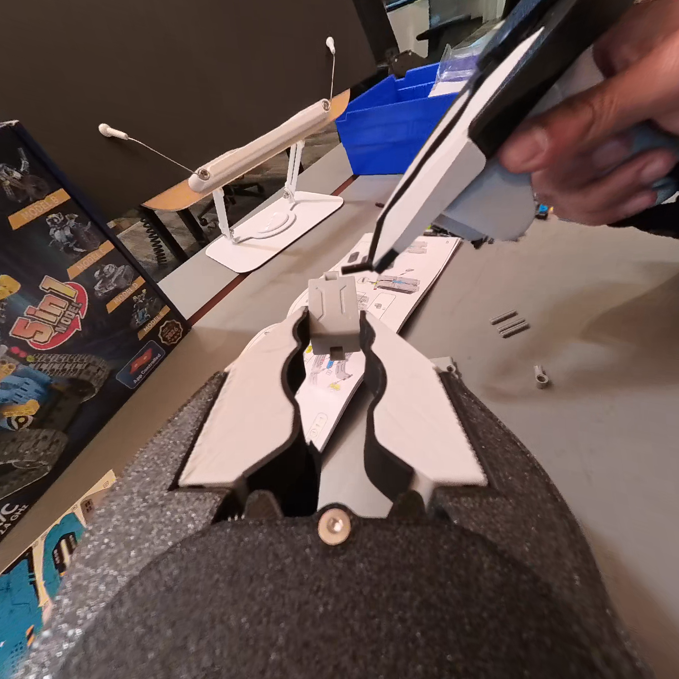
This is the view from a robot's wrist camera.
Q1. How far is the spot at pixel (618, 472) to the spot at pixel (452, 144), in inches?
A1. Approximately 7.6 inches

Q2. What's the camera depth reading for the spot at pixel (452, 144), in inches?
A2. Approximately 4.6 inches

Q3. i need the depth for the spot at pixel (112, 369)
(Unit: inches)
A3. Approximately 11.6 inches

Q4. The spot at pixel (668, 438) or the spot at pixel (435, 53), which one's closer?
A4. The spot at pixel (668, 438)

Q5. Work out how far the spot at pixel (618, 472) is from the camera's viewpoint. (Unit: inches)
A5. Approximately 6.3 inches

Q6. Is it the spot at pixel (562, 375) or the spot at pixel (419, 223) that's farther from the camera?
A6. The spot at pixel (562, 375)

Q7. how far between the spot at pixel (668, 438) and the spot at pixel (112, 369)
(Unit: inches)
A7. Approximately 17.3 inches

